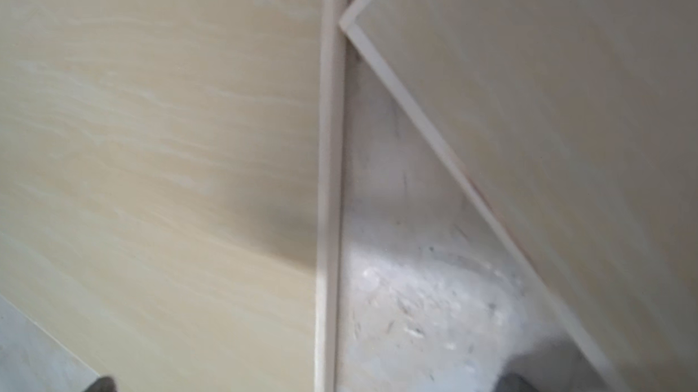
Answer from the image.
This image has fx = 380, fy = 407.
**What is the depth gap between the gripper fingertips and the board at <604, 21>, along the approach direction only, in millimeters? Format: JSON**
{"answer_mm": 9}

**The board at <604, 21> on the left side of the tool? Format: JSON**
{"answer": false}

